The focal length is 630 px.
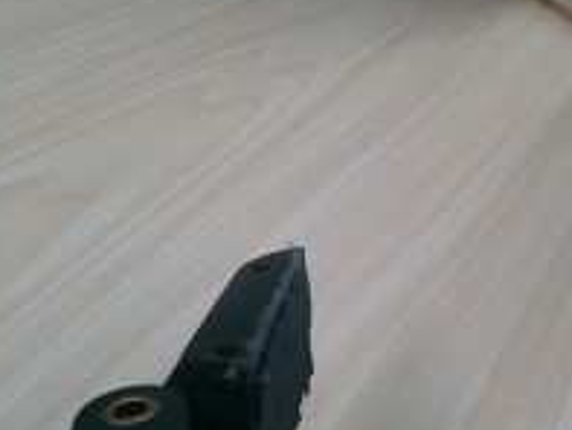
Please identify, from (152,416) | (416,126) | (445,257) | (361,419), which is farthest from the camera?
(416,126)

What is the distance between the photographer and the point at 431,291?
201mm

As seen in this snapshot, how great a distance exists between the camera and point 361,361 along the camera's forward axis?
17.9 cm

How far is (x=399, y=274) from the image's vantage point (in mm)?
205

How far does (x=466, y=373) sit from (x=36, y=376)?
0.379 feet

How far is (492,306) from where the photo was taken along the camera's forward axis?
19.9 cm

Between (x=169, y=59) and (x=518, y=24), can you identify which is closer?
(x=169, y=59)

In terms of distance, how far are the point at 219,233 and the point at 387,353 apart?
6.6cm

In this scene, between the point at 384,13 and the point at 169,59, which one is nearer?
the point at 169,59

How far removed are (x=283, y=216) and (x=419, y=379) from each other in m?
0.073

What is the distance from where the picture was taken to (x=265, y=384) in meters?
0.074

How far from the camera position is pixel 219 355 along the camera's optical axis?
75mm

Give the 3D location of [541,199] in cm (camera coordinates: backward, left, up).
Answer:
(-24.1, -10.2, 0.7)

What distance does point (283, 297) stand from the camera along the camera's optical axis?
0.291ft

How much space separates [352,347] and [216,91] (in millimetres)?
126

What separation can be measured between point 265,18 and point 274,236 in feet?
0.448

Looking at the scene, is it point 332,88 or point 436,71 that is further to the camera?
point 436,71

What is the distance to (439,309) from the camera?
0.196 metres

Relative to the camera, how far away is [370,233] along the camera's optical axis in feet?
0.709

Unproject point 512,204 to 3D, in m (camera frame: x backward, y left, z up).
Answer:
(-0.236, -0.088, 0.004)

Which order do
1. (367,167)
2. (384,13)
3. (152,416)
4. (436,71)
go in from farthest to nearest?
(384,13)
(436,71)
(367,167)
(152,416)

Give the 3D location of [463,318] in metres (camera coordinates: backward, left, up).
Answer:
(-0.194, -0.057, -0.033)

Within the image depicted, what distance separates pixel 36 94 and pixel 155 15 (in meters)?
0.072
